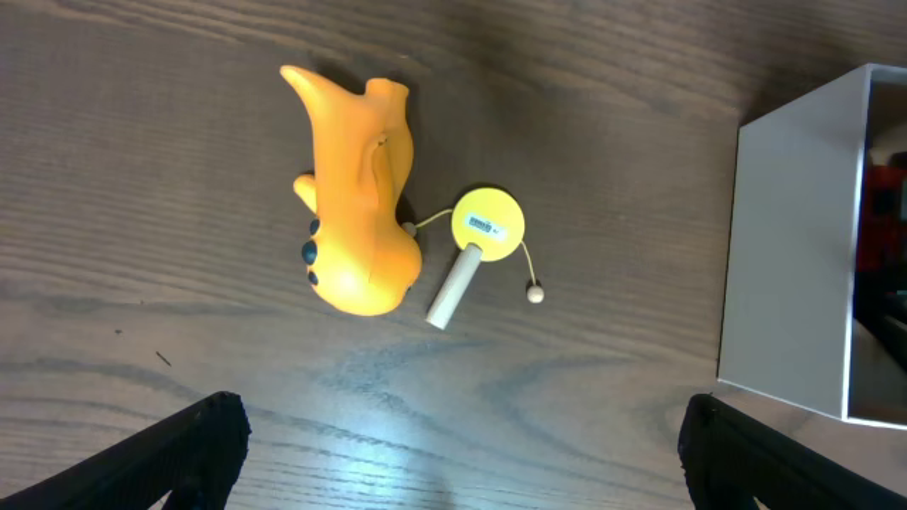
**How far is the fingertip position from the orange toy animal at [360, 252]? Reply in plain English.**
The Euclidean distance from the gripper fingertips to the orange toy animal at [360, 252] is 16.9 cm.

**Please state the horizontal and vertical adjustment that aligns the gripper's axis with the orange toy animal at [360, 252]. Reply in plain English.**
Aligning the claw with the orange toy animal at [360, 252] in gripper coordinates takes 5.2 cm to the left and 3.7 cm down.

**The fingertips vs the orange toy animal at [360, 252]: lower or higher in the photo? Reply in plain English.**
In the photo, the fingertips appear lower than the orange toy animal at [360, 252].

